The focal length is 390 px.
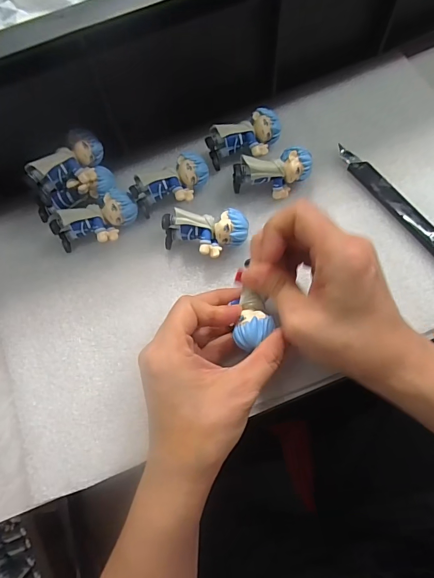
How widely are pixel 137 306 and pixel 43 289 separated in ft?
0.241

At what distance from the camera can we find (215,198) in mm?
320

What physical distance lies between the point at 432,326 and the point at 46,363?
0.901 ft

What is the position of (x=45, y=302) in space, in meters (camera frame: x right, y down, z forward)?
(-0.129, 0.010, 0.291)

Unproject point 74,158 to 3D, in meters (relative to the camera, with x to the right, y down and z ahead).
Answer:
(-0.105, -0.096, 0.284)

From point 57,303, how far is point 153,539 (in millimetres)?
172

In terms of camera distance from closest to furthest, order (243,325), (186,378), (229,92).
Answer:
(186,378)
(243,325)
(229,92)

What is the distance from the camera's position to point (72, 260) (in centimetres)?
30.3

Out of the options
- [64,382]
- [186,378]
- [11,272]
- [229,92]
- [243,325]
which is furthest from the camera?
[229,92]

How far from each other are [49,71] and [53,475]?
0.832 ft

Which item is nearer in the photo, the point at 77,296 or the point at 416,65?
the point at 77,296

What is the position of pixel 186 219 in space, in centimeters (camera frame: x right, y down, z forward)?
(-2.2, -5.0, 28.0)

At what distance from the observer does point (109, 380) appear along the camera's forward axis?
272mm

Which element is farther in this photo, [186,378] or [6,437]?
[6,437]

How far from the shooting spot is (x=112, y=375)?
273mm

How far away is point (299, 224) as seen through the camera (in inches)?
8.21

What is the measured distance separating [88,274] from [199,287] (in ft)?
0.285

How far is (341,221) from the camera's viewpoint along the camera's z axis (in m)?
0.305

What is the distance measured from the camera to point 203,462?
209 mm

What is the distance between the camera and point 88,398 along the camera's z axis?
26.7cm

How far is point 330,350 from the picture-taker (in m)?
0.214

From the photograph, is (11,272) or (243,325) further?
(11,272)

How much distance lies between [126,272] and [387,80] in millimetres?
286
